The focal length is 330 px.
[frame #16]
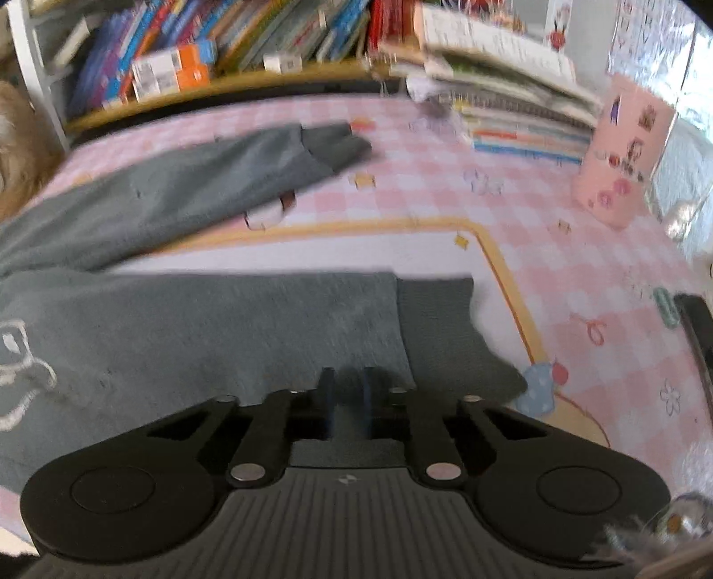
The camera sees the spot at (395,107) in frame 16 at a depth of 42.6 cm.
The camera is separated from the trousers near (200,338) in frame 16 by 15.8 cm.
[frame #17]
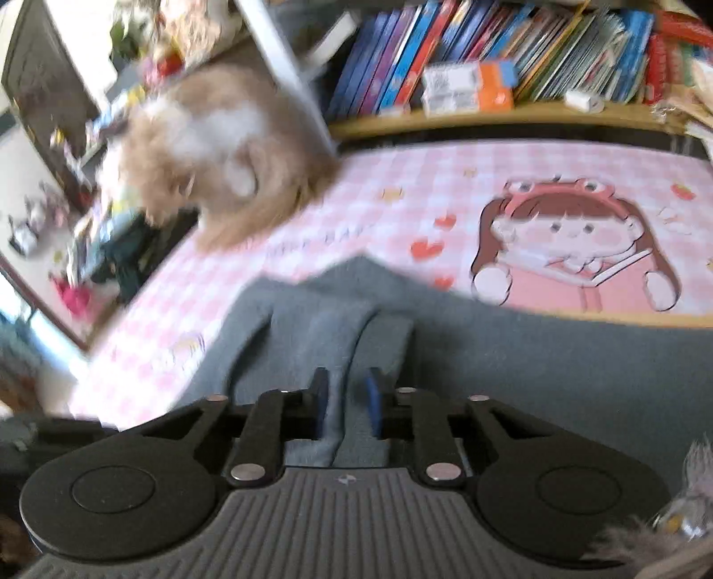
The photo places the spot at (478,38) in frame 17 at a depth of 37.6 cm.
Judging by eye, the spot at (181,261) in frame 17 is 50.5 cm from the camera.
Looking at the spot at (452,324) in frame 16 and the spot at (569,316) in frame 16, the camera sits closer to the spot at (452,324) in frame 16.
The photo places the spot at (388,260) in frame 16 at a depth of 23.6 cm.
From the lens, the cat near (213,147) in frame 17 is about 41.2 cm away.
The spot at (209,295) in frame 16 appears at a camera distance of 17.1 cm.
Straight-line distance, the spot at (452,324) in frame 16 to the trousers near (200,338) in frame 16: 13.0 cm.
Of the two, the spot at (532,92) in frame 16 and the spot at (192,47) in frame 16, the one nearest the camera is the spot at (532,92) in frame 16.
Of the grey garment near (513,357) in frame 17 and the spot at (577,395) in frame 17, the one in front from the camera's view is the spot at (577,395) in frame 17.
